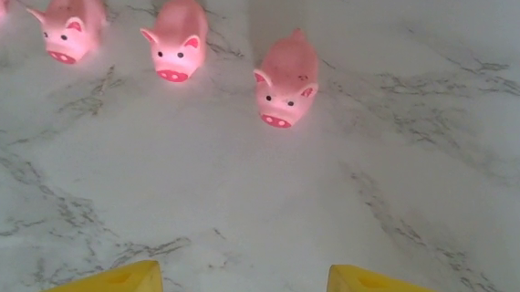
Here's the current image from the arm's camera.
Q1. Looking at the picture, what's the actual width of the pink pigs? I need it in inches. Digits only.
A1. 1.3

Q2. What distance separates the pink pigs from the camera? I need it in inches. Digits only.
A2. 7.0

